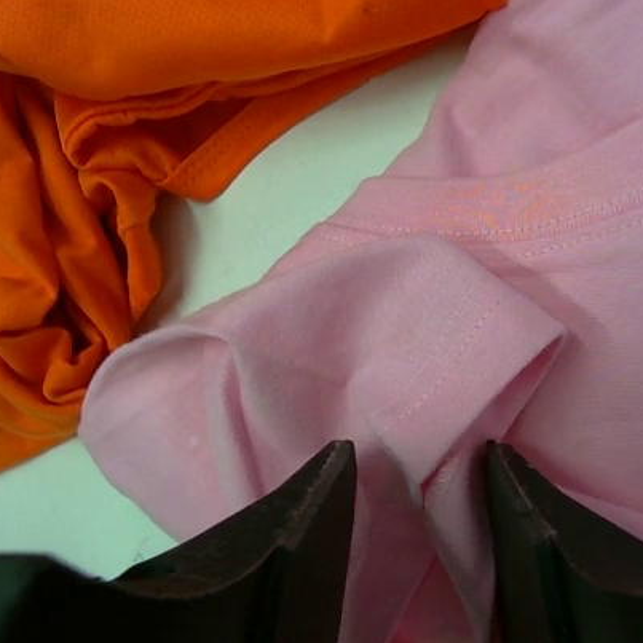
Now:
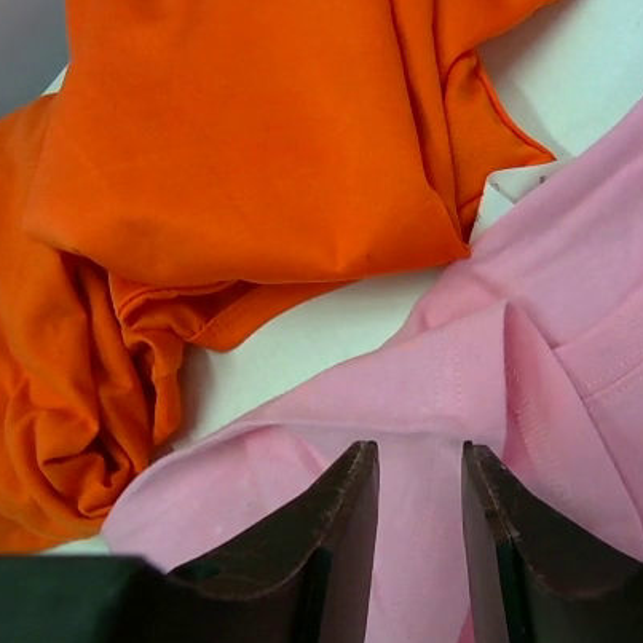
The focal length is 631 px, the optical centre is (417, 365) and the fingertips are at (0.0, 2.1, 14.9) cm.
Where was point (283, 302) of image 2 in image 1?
[276, 124]
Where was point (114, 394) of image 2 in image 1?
[75, 255]
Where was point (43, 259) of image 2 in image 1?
out of view
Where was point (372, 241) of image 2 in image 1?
out of view
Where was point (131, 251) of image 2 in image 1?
[56, 43]
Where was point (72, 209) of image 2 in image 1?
out of view
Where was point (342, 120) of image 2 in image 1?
out of view
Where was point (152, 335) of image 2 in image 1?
[112, 176]
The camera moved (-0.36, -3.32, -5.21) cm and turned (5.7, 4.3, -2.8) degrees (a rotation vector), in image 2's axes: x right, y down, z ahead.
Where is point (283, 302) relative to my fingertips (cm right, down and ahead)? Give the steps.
In image 1: (276, 124)
Lens distortion: small
Corrected for the turn = (276, 124) rotated by (-5.7, -4.3, 2.8) degrees = (241, 182)
Disparity in y = 182 − 302 = -120 px
Pixels from centre = 182 − 365 = -183 px
Depth = (focal length × move down − pixels from centre × move ahead) / disparity = (631 × (-3.32) − (-183) × (-5.21)) / (-120) = (-2094.92 − 953.43) / (-120) = -3048.35 / (-120) = 25.4 cm
Right of the camera = (x − centre x) × depth / focal length = (283 − 417) × 25.4 / 631 = -5.4 cm
Down from the camera = (y − centre y) × depth / focal length = (302 − 365) × 25.4 / 631 = -2.5 cm
Offset = (right, down, depth) − fingertips = (-5.4, -2.5, 25.4) − (0.0, 2.1, 14.9) = (-5.4, -4.6, 10.5) cm
Would the fingertips close on that exact spot? no
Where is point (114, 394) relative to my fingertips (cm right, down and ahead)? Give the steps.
In image 1: (75, 255)
Lens distortion: small
Corrected for the turn = (75, 255) rotated by (-5.7, -4.3, 2.8) degrees = (21, 297)
Disparity in y = 297 − 394 = -97 px
Pixels from centre = 297 − 365 = -68 px
Depth = (focal length × move down − pixels from centre × move ahead) / disparity = (631 × (-3.32) − (-68) × (-5.21)) / (-97) = (-2094.92 − 354.28) / (-97) = -2449.2 / (-97) = 25.2 cm
Right of the camera = (x − centre x) × depth / focal length = (114 − 417) × 25.2 / 631 = -12.1 cm
Down from the camera = (y − centre y) × depth / focal length = (394 − 365) × 25.2 / 631 = 1.2 cm
Offset = (right, down, depth) − fingertips = (-12.1, 1.2, 25.2) − (0.0, 2.1, 14.9) = (-12.1, -0.9, 10.3) cm
Would the fingertips close on that exact spot? no
